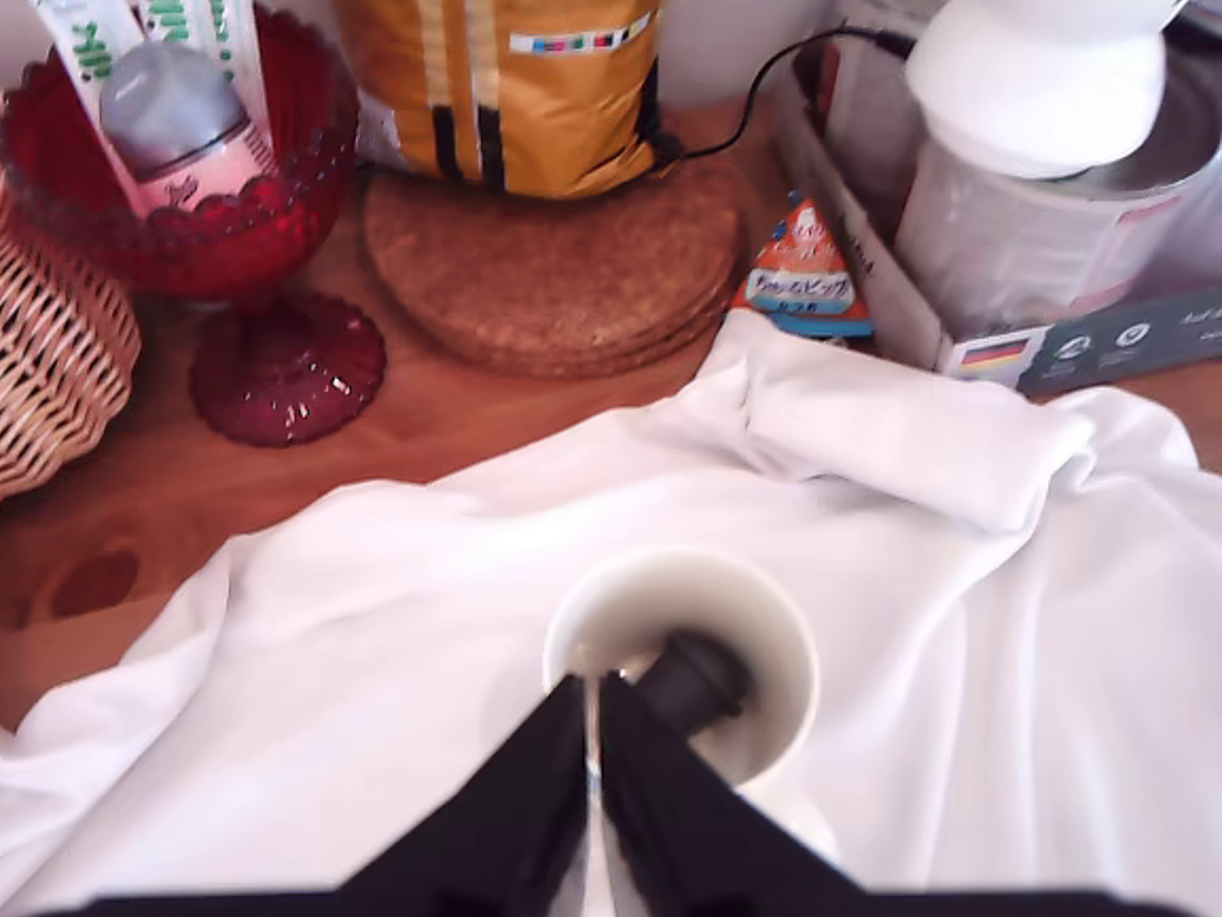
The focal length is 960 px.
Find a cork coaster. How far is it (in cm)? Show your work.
Position in the image: (555, 259)
Endpoints: (379, 279), (730, 268)
Apparent size = √((730 − 379)² + (279 − 268)²) = 351 px
Physical size ≈ 16.8 cm
Distance = focal length × physical size / apparent size = 960 × 16.8 / 351 = 45.9 cm
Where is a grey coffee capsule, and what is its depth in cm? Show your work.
Position in the image: (695, 676)
Endpoints: (660, 656), (736, 714)
Apparent size = √((736 − 660)² + (714 − 656)²) = 96 px
Physical size ≈ 3.2 cm
Distance = focal length × physical size / apparent size = 960 × 3.2 / 96 = 32.0 cm
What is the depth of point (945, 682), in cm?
35.7
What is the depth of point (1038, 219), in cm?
35.6
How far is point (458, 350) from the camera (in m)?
0.455
